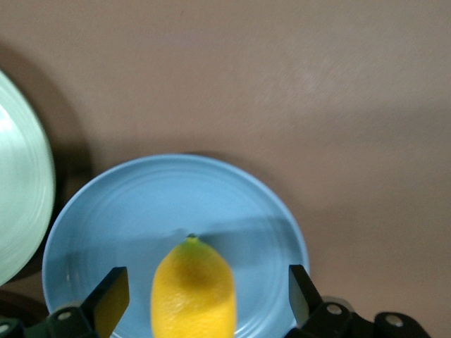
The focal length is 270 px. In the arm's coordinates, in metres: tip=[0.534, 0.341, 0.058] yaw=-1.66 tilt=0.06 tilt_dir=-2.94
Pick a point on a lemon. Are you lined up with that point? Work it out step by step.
Lemon: at (194, 293)
Where the gripper would land: (210, 245)
Error right in the picture ~ -0.009 m
Error up in the picture ~ -0.018 m
Picture right, in the arm's axes = (cos(yaw), sin(yaw)) = (cos(-1.66), sin(-1.66)) = (-0.089, -0.996)
Picture up, in the arm's axes = (-sin(yaw), cos(yaw)) = (0.996, -0.089)
Move = error right * picture right + error up * picture up = -0.009 * (-0.089, -0.996) + (-0.018) * (0.996, -0.089) = (-0.017, 0.011) m
Target = tip + move = (0.534, 0.341) + (-0.017, 0.011) = (0.517, 0.352) m
Distance to move = sqrt((-0.017)**2 + 0.011**2) = 0.02025 m
Lined up (within 0.02 m)? 0.02025 >= 0.02, so no
